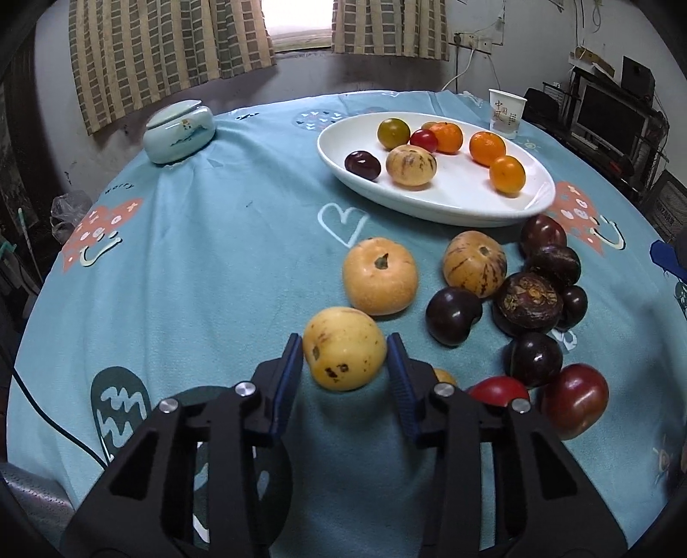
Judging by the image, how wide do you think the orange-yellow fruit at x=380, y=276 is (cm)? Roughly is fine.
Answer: The width of the orange-yellow fruit at x=380, y=276 is 4 cm.
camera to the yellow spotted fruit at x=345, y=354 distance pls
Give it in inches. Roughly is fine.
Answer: Along the camera's viewing axis, the yellow spotted fruit at x=345, y=354 is 4 in out.
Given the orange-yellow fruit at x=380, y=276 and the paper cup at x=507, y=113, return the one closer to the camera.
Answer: Between the orange-yellow fruit at x=380, y=276 and the paper cup at x=507, y=113, the lens is nearest to the orange-yellow fruit.
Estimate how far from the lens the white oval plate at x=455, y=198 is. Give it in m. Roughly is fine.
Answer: Looking through the camera, the white oval plate at x=455, y=198 is about 0.22 m away.
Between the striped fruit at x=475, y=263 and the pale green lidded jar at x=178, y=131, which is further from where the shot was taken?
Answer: As for the pale green lidded jar at x=178, y=131 and the striped fruit at x=475, y=263, the farther away is the pale green lidded jar.
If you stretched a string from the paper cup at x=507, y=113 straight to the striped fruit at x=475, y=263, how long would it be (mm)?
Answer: The Euclidean distance from the paper cup at x=507, y=113 to the striped fruit at x=475, y=263 measures 385 mm.
